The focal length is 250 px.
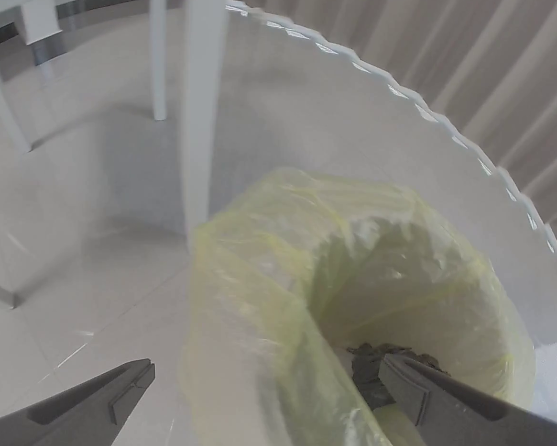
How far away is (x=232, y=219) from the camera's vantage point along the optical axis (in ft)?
0.466

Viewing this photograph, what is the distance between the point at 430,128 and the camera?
0.871 meters

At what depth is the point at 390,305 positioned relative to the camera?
0.228 m

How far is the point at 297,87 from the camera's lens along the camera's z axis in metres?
0.773

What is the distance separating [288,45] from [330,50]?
25.4cm

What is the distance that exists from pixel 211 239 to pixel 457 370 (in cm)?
24.0

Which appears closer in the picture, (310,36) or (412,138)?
(412,138)

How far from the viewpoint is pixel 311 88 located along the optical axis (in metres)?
0.790

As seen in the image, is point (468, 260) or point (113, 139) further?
point (113, 139)

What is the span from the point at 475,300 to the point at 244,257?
0.632 feet

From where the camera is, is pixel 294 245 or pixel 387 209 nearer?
pixel 294 245

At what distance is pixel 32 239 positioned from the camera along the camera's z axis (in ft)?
1.005

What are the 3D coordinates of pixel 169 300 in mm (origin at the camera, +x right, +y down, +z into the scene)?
(-155, 111, 323)

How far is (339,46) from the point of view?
1134mm

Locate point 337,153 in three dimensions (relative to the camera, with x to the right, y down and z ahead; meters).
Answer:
(0.149, -0.172, 0.605)

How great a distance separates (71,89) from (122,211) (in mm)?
554

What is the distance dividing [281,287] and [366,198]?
0.286 feet

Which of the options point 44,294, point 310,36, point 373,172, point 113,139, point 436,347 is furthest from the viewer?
point 310,36

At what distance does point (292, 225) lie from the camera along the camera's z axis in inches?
5.54

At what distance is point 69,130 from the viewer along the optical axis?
459 millimetres

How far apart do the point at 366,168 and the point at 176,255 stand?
48.5 cm

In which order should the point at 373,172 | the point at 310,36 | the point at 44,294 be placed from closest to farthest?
1. the point at 44,294
2. the point at 373,172
3. the point at 310,36

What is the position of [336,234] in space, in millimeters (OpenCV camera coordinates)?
(35, 7, 145)
